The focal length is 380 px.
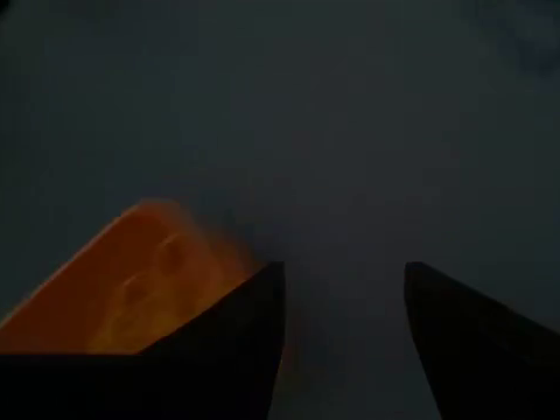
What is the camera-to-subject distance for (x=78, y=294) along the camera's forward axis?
7.88 inches

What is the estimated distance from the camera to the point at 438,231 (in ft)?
0.556

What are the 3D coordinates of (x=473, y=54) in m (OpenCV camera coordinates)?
(0.097, -0.078, 0.180)

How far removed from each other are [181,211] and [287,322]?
0.333 ft

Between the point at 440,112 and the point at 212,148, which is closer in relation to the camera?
the point at 440,112

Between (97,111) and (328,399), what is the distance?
10.68 inches

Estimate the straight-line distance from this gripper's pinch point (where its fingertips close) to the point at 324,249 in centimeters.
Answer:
8.7

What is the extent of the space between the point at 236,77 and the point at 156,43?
0.088m

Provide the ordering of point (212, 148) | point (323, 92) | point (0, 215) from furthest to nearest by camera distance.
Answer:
point (0, 215) → point (212, 148) → point (323, 92)

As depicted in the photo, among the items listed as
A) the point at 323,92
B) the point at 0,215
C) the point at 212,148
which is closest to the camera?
the point at 323,92

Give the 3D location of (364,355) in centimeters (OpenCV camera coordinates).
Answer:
(4.0, 6.8, 17.3)

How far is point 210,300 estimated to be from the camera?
19.4 centimetres

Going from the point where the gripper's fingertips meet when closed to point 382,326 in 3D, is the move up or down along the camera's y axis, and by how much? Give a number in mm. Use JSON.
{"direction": "down", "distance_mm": 35}

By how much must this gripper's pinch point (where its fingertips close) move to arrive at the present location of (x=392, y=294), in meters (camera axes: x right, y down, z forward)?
(0.032, 0.021, 0.065)

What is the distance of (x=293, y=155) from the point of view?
0.711 ft

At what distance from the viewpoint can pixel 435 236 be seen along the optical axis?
170 mm

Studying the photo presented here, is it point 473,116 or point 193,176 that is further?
point 193,176

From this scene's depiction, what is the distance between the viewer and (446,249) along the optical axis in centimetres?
16.6

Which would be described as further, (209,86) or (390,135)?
(209,86)

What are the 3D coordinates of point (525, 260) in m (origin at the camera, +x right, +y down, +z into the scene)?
(0.104, 0.021, 0.150)

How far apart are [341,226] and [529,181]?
0.089m

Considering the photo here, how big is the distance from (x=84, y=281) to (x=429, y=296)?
0.174 metres

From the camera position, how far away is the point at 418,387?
159 millimetres

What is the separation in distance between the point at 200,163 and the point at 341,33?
0.388 ft

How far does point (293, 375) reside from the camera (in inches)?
7.38

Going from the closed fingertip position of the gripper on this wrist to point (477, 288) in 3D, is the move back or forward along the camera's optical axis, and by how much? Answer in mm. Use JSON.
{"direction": "forward", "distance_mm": 49}

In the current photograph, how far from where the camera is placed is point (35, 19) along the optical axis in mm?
385
